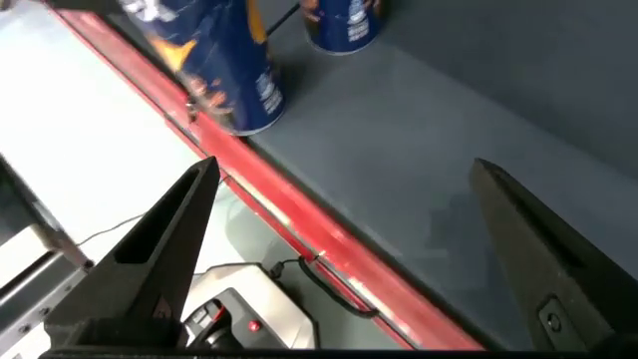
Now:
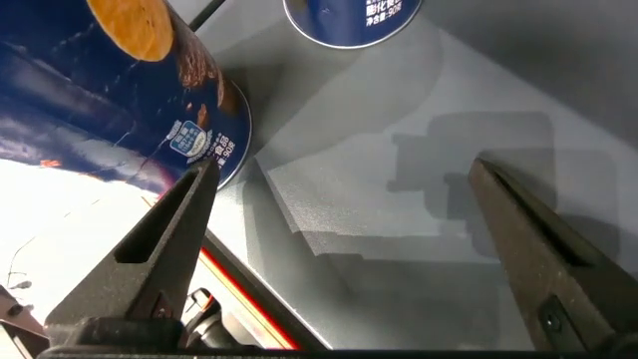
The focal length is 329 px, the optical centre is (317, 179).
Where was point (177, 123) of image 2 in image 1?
[262, 74]
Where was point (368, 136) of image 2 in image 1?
[351, 97]
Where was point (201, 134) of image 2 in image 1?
[270, 84]
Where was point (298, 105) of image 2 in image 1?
[314, 83]
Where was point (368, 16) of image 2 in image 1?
[349, 36]
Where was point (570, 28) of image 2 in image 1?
[457, 46]
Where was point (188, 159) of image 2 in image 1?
[261, 98]
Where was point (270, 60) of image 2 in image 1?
[299, 62]
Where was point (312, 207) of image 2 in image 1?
[321, 131]
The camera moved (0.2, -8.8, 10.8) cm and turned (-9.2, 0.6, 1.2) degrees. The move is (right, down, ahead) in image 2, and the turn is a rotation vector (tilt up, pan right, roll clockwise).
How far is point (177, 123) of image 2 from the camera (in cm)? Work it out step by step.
In image 1: (262, 74)
Lens distortion: small
Corrected for the turn = (262, 74) rotated by (9.2, -0.6, -1.2) degrees = (252, 13)
Shift in y = 13 − 123 = -110 px
Pixels from centre = 13 − 179 = -166 px
Depth = (focal length × move down − pixels from centre × move ahead) / shift = (329 × (-8.8) − (-166) × 10.8) / (-110) = (-2895.2 − (-1792.8)) / (-110) = -1102.4 / (-110) = 10.0 cm
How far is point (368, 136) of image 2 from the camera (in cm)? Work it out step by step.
In image 1: (351, 97)
Lens distortion: small
Corrected for the turn = (351, 97) rotated by (9.2, -0.6, -1.2) degrees = (347, 37)
Shift in y = 37 − 136 = -99 px
Pixels from centre = 37 − 179 = -142 px
Depth = (focal length × move down − pixels from centre × move ahead) / shift = (329 × (-8.8) − (-142) × 10.8) / (-99) = (-2895.2 − (-1533.6)) / (-99) = -1361.6 / (-99) = 13.8 cm
